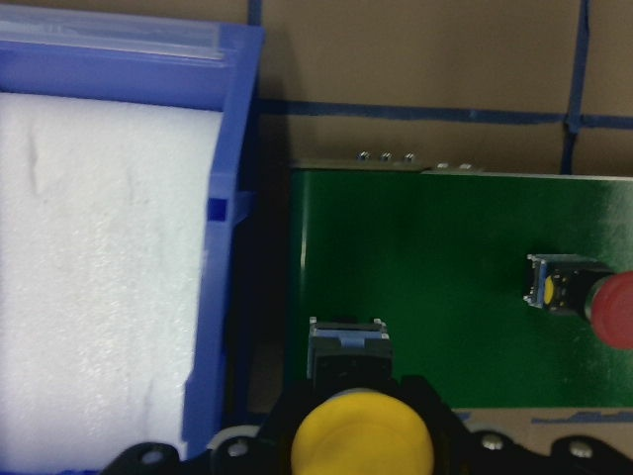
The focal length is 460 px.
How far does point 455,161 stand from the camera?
0.353 meters

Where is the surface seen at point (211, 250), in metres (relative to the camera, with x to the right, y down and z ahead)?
(-0.052, 0.006, 0.210)

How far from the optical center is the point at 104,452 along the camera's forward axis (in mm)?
344

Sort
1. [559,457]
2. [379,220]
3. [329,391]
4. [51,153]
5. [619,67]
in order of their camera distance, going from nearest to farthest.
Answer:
1. [559,457]
2. [329,391]
3. [379,220]
4. [51,153]
5. [619,67]

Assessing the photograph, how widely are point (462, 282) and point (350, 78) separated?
0.544 feet

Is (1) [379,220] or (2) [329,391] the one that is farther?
(1) [379,220]

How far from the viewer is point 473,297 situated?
0.296m

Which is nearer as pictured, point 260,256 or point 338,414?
point 338,414

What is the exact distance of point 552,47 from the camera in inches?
13.47

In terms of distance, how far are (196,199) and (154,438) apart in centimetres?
18.2

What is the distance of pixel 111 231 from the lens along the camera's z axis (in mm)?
315

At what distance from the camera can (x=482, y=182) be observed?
0.929 feet

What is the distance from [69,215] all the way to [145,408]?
0.148 m

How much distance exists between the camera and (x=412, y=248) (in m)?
0.288

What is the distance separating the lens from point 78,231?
31.4 centimetres

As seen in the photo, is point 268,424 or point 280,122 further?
point 280,122

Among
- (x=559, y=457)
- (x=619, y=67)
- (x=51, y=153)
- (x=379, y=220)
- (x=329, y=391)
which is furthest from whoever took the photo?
(x=619, y=67)

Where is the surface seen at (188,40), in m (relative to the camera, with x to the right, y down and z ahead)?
(-0.081, -0.116, 0.273)

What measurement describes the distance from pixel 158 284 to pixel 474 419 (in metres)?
0.269

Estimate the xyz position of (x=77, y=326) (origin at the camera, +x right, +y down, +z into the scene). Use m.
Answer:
(-0.175, 0.063, 0.327)

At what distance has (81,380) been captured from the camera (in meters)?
0.334

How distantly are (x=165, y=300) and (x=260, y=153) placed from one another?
12.5 cm

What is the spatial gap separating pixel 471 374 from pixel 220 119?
23.8cm
